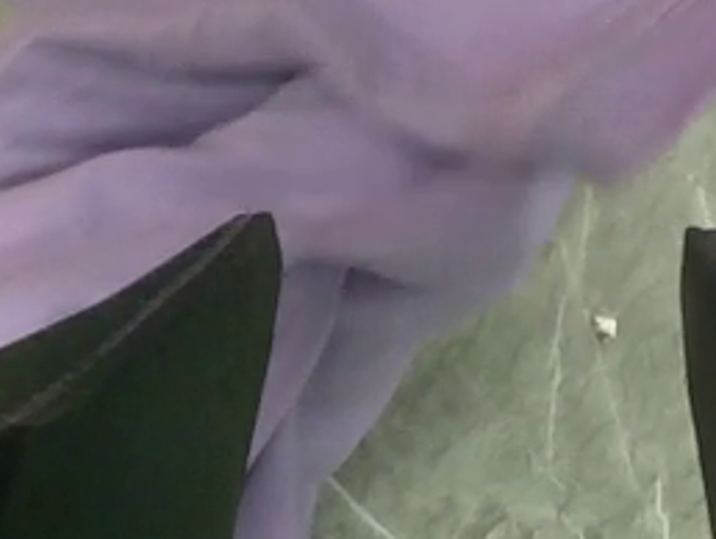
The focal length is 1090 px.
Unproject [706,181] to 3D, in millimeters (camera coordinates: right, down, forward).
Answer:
(114, -28, 346)

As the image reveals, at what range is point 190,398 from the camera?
0.377 feet

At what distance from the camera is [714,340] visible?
0.389 feet

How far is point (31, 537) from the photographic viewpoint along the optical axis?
0.082 meters

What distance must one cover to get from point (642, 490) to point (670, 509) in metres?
0.011

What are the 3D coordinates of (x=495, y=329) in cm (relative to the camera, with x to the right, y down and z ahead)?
(4.1, 1.7, 32.2)

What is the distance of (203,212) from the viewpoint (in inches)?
9.71

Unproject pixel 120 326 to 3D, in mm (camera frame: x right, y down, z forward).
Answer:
(-22, 5, 108)

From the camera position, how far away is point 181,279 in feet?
0.398

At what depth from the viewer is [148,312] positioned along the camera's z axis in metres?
0.111

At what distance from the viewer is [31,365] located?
0.325 ft

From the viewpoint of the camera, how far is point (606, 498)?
328 mm

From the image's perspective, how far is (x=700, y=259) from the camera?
0.431 ft
